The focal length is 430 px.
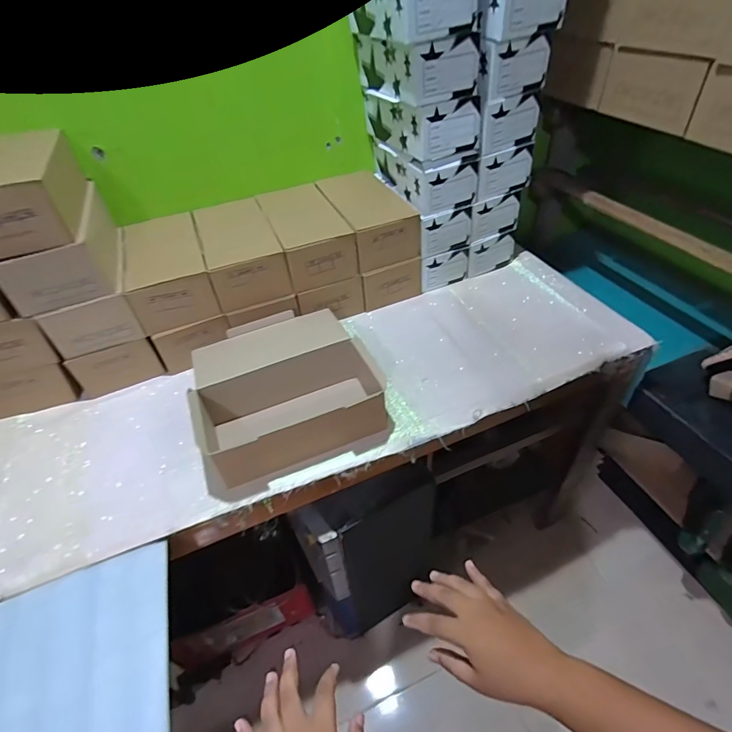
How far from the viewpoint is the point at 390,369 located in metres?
0.84

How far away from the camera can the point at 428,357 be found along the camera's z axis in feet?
2.80

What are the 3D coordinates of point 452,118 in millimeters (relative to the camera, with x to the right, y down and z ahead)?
(154, -439, 769)

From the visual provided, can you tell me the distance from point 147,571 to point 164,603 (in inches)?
2.12

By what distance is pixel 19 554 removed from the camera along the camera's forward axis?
62.3 centimetres

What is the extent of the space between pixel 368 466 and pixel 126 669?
390 mm

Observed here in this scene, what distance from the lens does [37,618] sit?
21.91 inches

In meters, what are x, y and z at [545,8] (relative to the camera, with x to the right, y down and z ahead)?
(0.289, -0.576, 0.697)

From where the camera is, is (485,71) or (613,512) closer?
(485,71)

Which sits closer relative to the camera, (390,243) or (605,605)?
(390,243)

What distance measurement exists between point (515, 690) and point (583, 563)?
1140 millimetres

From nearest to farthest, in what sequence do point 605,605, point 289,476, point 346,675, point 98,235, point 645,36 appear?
point 289,476, point 645,36, point 98,235, point 346,675, point 605,605

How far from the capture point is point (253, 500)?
0.66m

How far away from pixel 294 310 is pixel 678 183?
100.7cm

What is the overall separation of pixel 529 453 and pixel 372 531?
48.8 cm

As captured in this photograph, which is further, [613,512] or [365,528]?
[613,512]

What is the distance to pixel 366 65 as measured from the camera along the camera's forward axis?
85.5 cm

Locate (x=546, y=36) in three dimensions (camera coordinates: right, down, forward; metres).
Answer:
(0.307, -0.560, 0.737)

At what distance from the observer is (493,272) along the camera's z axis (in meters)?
1.00

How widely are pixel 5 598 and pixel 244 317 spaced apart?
1.814 ft

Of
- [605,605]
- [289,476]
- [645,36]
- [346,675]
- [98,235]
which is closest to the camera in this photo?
[289,476]

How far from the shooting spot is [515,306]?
3.022 ft

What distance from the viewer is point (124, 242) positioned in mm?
862
